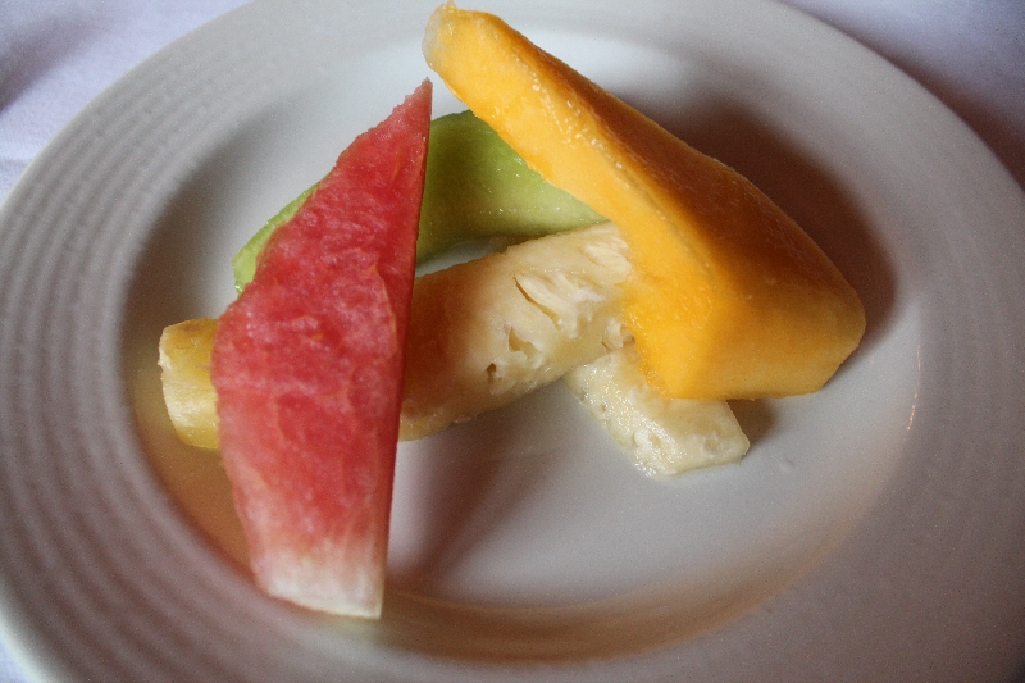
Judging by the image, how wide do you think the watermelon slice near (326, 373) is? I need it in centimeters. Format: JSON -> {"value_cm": 3.8}
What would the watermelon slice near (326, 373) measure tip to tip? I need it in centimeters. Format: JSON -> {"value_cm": 11.0}
